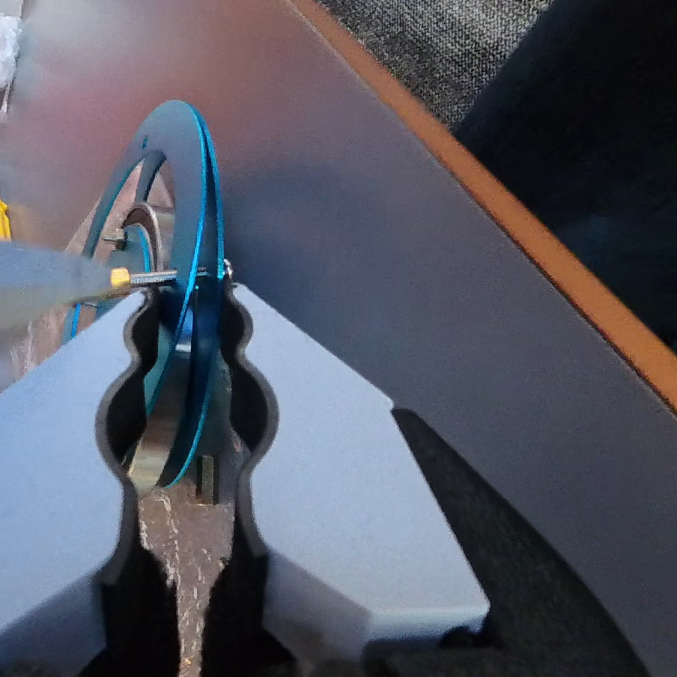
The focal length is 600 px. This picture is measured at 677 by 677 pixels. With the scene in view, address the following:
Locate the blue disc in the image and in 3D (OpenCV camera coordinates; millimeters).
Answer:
[189, 253], at (-36, -20, 136)

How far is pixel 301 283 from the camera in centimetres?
17.1

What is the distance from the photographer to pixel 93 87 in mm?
301

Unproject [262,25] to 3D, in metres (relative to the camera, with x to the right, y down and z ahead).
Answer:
(-0.028, -0.103, 0.200)

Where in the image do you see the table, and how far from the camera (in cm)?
(372, 253), 15.5 cm

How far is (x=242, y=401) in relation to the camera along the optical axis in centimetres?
10.7

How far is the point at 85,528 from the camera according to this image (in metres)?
0.069

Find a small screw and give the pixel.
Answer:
(153, 276)

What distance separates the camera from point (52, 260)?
0.110 m

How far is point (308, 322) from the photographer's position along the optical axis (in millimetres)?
166

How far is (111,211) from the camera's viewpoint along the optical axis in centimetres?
20.4

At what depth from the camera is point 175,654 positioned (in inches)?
7.30
